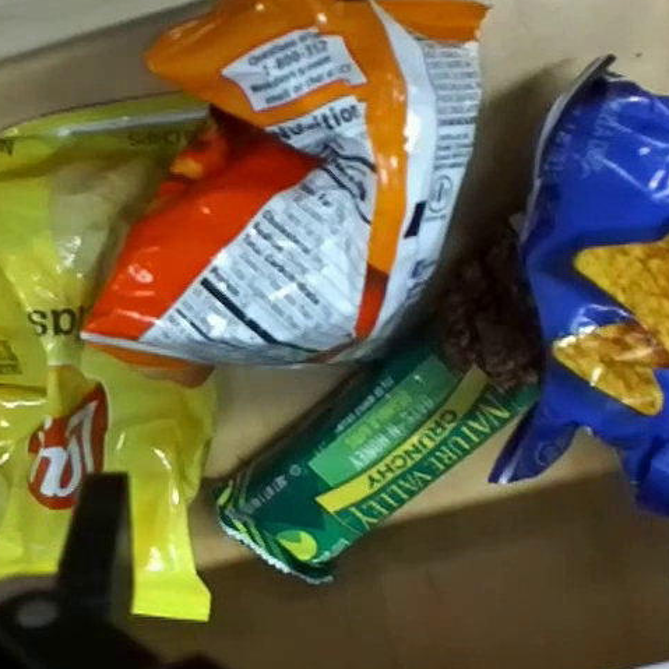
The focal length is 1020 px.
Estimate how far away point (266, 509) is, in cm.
33.4
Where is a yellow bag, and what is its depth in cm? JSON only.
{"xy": [9, 280], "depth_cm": 26.8}
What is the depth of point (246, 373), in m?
0.339
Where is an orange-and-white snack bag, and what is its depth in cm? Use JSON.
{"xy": [303, 217], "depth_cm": 23.1}
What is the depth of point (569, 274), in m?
0.240
